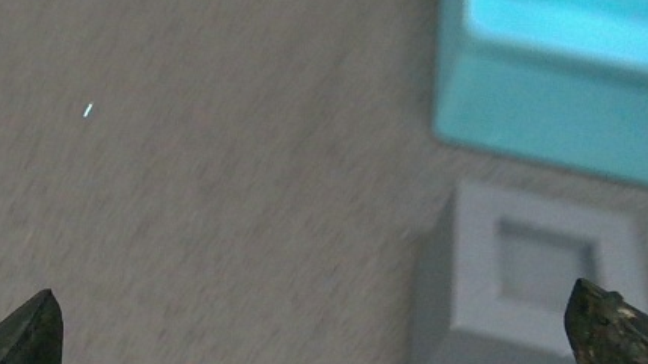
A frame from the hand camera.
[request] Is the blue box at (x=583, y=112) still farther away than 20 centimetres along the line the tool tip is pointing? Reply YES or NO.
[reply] YES
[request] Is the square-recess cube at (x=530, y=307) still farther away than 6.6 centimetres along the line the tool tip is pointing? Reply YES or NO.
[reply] YES
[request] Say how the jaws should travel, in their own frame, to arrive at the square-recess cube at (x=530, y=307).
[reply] 12.0 centimetres to the right, 11.8 centimetres down and 13.6 centimetres forward
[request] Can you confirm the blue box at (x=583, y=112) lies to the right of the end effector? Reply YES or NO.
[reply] YES
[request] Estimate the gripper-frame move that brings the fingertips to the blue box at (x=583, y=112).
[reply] 20.8 centimetres to the right, 8.2 centimetres down and 28.7 centimetres forward
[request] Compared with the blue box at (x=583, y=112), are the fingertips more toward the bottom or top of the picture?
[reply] bottom
